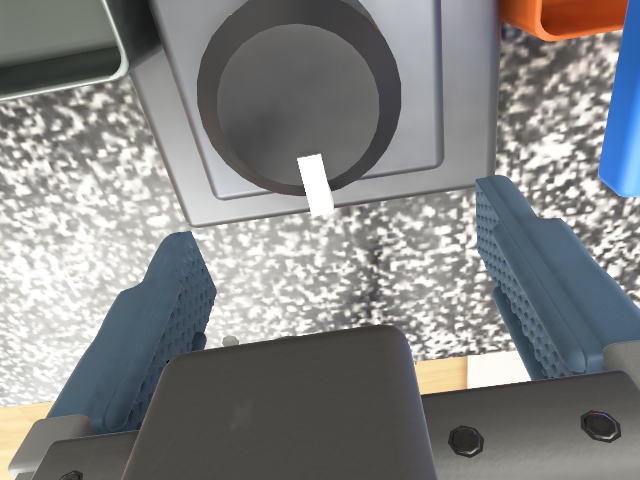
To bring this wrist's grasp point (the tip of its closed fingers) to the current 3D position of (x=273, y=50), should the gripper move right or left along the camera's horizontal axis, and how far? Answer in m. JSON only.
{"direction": "left", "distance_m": 0.019}

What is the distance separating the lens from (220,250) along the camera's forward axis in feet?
1.15

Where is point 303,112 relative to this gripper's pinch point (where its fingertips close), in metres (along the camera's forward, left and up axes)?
(-0.012, 0.011, 0.041)

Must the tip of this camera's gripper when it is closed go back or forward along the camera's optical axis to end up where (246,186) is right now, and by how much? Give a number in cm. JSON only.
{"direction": "forward", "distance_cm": 7.2}

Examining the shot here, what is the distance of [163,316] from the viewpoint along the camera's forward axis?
0.12 metres

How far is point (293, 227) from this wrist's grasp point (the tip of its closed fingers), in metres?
0.18

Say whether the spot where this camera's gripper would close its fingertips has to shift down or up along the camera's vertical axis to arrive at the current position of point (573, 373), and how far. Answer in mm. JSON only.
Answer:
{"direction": "down", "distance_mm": 26}

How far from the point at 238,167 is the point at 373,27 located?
6.4 centimetres

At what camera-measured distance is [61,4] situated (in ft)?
0.83

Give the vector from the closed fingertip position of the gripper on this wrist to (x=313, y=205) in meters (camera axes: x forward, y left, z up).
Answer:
(0.006, 0.008, 0.012)

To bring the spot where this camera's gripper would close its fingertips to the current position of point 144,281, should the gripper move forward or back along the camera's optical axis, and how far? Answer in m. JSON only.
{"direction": "back", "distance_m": 0.024}

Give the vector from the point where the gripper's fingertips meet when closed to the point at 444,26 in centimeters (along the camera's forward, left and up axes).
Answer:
(7.2, -5.7, 10.7)

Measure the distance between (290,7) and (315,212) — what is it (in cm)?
6.7

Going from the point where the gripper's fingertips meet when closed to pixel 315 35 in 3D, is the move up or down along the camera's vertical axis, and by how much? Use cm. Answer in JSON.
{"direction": "up", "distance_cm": 6.0}

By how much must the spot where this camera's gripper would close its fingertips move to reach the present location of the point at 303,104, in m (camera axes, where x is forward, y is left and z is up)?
(-0.013, 0.011, 0.043)

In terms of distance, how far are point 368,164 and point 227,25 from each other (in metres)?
0.06

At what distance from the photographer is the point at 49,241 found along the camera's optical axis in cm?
34.6

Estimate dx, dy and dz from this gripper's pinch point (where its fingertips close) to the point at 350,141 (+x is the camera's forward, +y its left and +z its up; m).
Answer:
(-0.007, -0.005, 0.032)

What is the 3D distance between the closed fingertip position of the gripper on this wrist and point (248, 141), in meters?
0.04

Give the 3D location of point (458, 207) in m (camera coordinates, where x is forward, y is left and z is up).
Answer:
(0.327, -0.099, 0.023)
